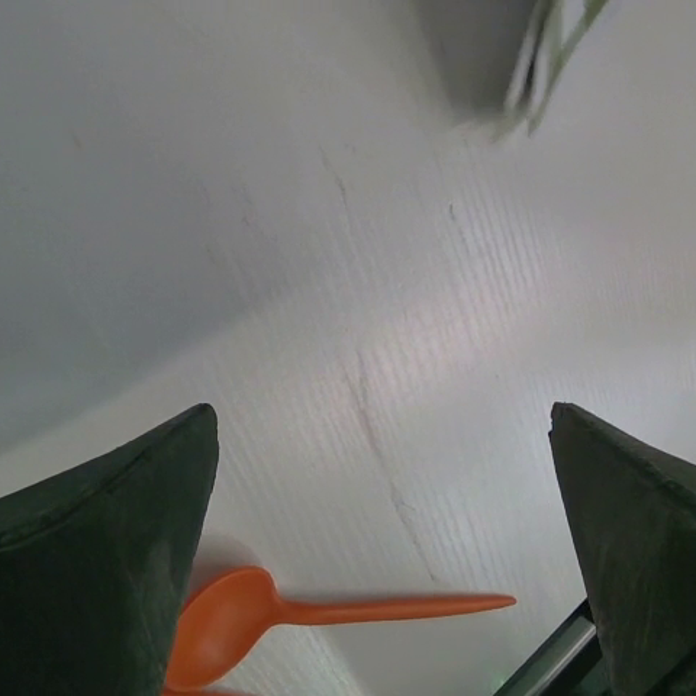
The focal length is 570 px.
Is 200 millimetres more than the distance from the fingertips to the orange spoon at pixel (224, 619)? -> Yes
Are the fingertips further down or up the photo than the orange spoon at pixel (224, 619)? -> Up
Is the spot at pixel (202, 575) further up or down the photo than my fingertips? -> Down
